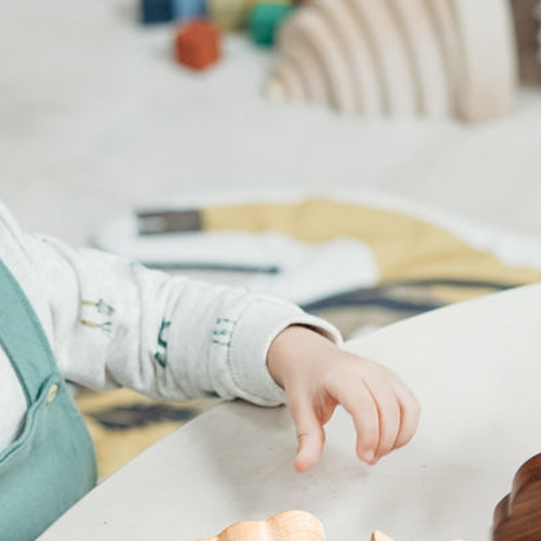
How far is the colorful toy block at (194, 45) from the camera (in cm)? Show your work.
Endpoints: (197, 19), (197, 72)
Real size ≈ 8.1 cm
Apparent size = 72 - 19 = 53 px
Focal length ≈ 1320 px
Distance from the camera = focal length * real size / apparent size = 1320 * 8.1 / 53 = 201.7 cm
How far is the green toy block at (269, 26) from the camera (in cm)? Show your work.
Endpoints: (269, 0), (269, 47)
Real size ≈ 7.3 cm
Apparent size = 47 - 0 = 47 px
Distance from the camera = focal length * real size / apparent size = 1320 * 7.3 / 47 = 205.0 cm
